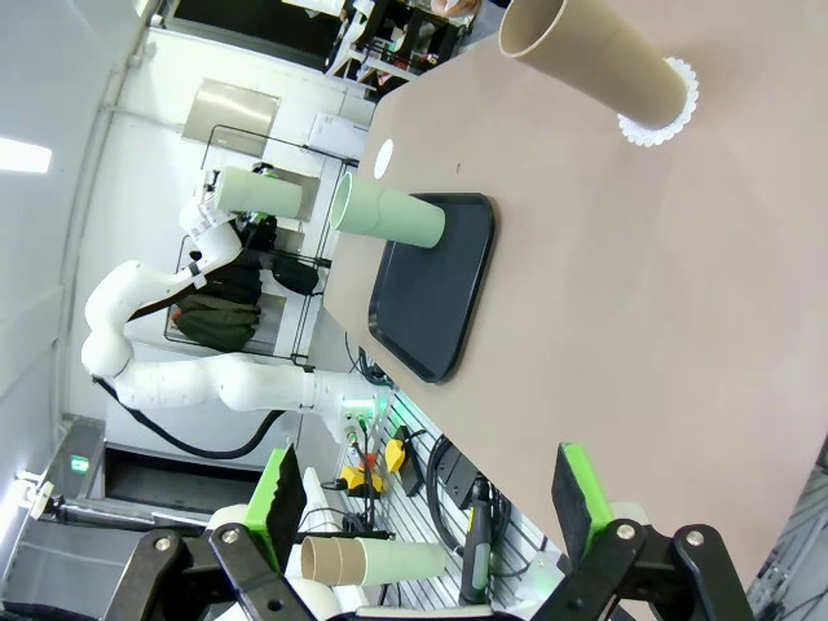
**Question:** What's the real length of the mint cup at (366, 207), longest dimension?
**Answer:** 6.7 inches

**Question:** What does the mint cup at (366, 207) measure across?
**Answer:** 2.8 inches

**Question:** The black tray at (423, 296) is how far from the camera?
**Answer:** 28.3 inches

